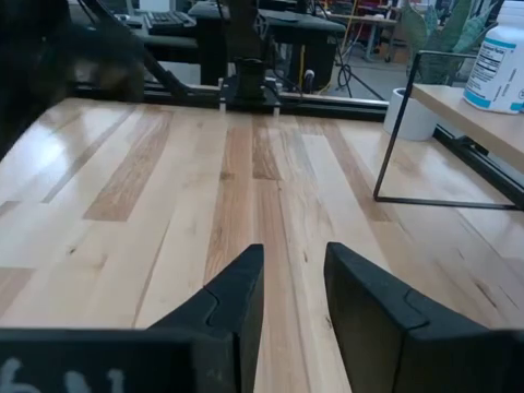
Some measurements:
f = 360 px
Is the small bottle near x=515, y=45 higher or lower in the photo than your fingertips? Higher.
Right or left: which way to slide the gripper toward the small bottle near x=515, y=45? Right.
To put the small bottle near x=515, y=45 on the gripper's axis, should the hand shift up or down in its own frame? Up.
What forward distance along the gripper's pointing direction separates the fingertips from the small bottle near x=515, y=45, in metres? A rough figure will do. 0.21 m.
